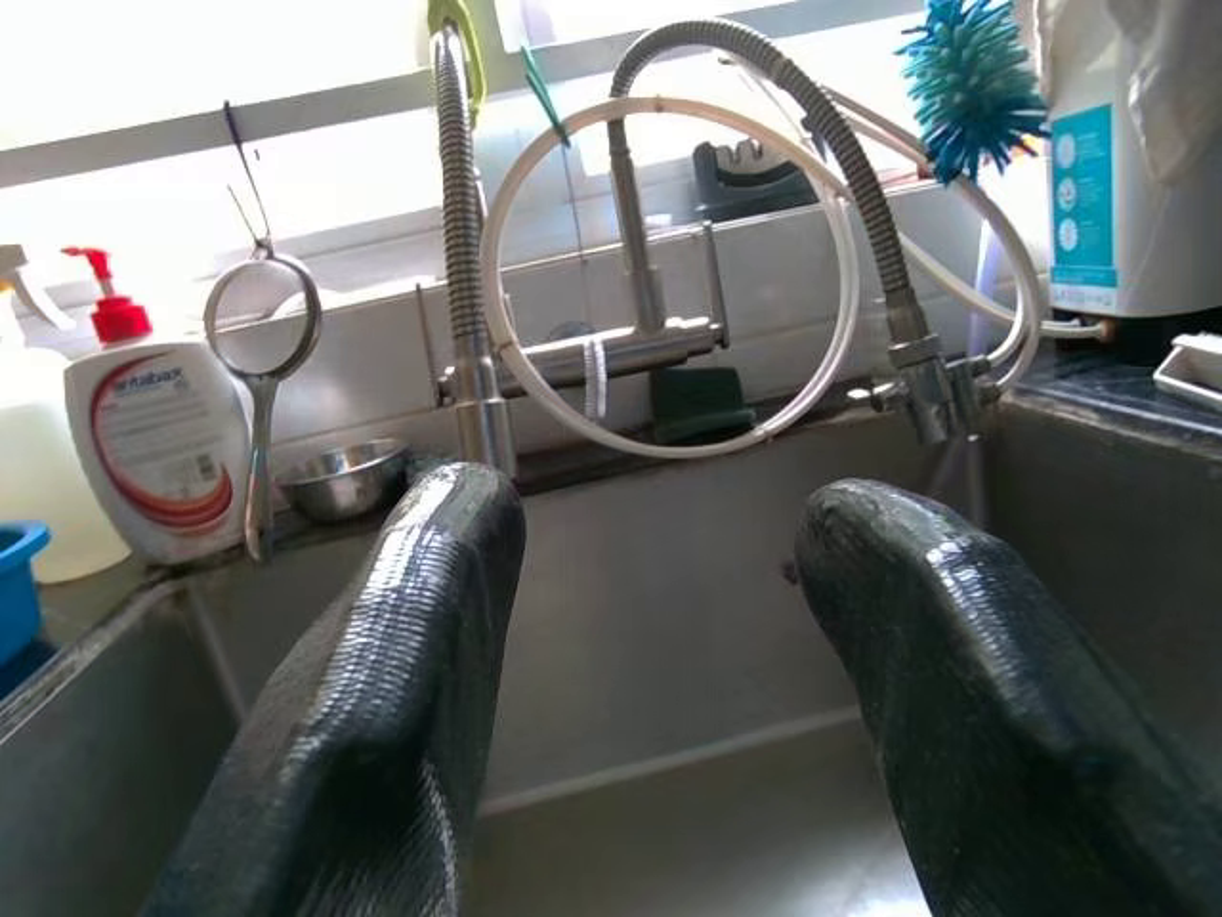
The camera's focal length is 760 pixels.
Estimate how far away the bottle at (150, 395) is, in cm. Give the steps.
Physical size ≈ 16.5 cm
Endpoints: (122, 296), (196, 557)
Size in the image = √((196 - 122)² + (557 - 296)²) = 271 px
Distance from the camera = focal length · physical size / size in the image = 760 · 16.5 / 271 = 46.3 cm
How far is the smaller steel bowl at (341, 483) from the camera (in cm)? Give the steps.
Physical size ≈ 7.7 cm
Endpoints: (289, 501), (407, 462)
Size in the image = √((407 - 289)² + (501 - 462)²) = 124 px
Distance from the camera = focal length · physical size / size in the image = 760 · 7.7 / 124 = 47.2 cm
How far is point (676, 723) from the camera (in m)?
0.55
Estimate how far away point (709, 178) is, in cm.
57.3
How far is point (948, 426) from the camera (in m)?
0.38
